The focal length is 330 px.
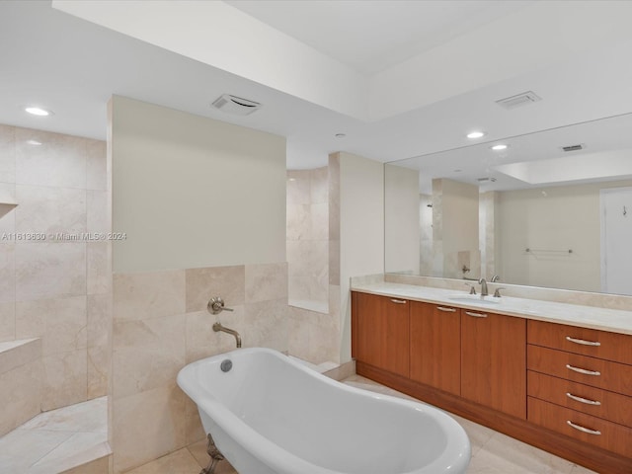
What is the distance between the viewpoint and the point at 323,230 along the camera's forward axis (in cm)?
428

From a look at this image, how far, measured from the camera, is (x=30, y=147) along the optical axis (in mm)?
2545

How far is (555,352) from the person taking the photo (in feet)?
6.97

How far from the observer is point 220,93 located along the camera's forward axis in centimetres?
201

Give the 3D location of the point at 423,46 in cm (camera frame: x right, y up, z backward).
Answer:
(67, 119, -208)

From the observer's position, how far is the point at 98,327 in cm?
276

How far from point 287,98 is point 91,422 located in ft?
8.60

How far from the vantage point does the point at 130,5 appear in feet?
4.80

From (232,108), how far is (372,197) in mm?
1929

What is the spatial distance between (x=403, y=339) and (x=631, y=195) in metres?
2.00

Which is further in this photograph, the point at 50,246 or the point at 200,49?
the point at 50,246

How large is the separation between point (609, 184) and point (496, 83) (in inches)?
56.2

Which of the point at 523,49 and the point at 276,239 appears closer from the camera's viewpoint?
the point at 523,49

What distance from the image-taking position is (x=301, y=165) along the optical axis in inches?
164

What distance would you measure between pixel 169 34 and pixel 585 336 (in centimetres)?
282

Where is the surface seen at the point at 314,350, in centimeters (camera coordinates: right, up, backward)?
(-2, -125, -367)

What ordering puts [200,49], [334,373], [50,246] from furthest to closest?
[334,373], [50,246], [200,49]

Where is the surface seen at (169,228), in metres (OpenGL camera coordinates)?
(-0.98, 0.06, -2.23)

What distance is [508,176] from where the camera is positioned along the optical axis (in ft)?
9.80

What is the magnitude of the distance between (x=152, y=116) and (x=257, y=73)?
811 millimetres

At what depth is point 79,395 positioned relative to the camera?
8.78 ft

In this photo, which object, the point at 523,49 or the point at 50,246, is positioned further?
the point at 50,246

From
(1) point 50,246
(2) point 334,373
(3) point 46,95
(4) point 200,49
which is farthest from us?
(2) point 334,373
